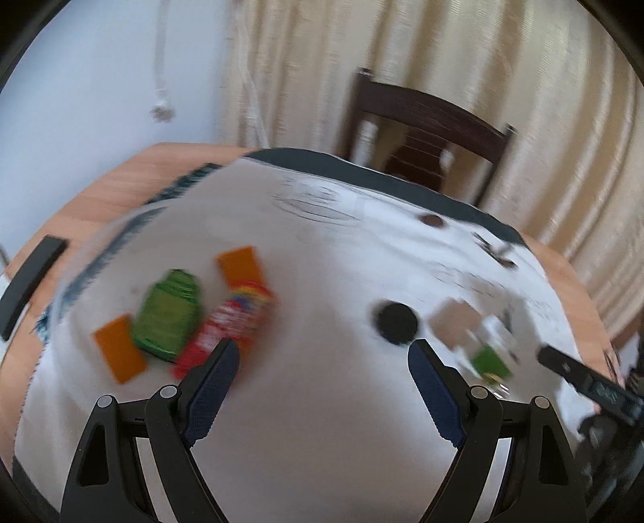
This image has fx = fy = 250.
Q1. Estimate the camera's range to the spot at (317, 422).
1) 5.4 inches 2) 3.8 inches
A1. 1) 5.4 inches

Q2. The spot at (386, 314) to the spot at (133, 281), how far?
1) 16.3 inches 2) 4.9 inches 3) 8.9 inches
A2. 3) 8.9 inches

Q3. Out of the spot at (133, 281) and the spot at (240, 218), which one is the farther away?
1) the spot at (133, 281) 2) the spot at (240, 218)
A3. 2) the spot at (240, 218)

